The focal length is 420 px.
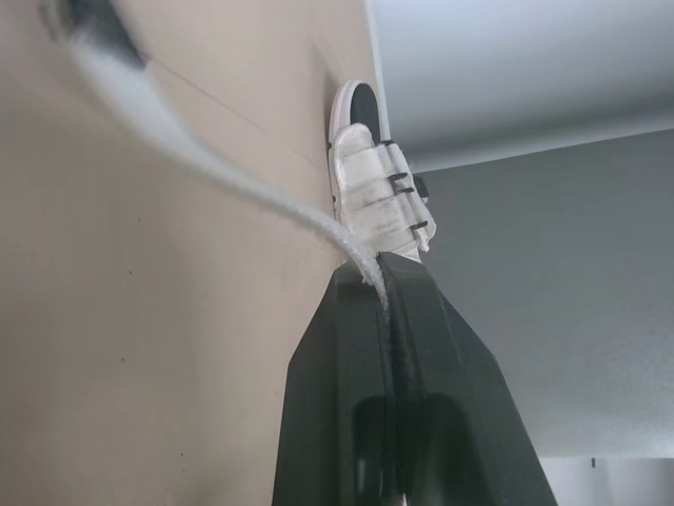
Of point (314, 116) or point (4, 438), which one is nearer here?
point (4, 438)

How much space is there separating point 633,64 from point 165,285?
1.104 metres

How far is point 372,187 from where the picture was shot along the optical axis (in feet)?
1.066

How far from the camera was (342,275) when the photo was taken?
8.0 cm

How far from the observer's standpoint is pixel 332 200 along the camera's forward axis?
0.324 metres

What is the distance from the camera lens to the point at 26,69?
85 mm

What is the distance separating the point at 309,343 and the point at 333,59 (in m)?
0.373

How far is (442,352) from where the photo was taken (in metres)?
0.063

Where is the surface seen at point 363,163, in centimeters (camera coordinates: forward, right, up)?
(32.7, 2.0, 6.8)

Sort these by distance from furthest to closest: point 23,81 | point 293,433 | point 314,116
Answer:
point 314,116 > point 23,81 > point 293,433

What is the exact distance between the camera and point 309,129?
0.285 meters

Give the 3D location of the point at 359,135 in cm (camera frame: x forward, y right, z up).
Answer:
(33.1, 1.7, 9.2)

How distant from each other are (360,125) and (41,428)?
296mm

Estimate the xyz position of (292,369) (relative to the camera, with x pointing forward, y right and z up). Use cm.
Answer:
(6.6, -0.7, -1.9)

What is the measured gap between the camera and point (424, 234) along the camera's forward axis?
323 mm

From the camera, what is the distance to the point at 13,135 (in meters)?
0.080

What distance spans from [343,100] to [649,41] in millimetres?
859

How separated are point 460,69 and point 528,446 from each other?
0.906 meters

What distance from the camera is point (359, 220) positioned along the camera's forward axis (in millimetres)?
321

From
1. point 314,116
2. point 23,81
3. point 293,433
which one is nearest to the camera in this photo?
point 293,433

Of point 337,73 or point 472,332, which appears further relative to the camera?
point 337,73

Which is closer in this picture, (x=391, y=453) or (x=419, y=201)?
(x=391, y=453)

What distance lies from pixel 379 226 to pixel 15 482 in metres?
0.269
